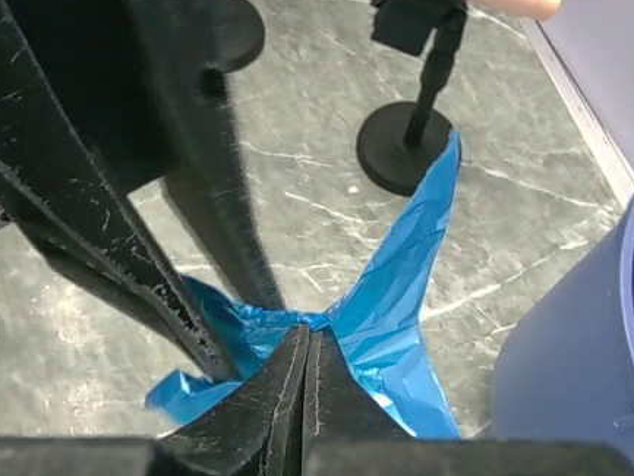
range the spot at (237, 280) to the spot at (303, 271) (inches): 15.3
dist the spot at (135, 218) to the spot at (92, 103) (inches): 1.1
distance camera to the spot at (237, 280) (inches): 6.2
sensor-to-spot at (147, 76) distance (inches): 5.2
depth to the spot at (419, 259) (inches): 6.4
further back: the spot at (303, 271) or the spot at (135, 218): spot at (303, 271)
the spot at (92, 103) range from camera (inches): 5.4
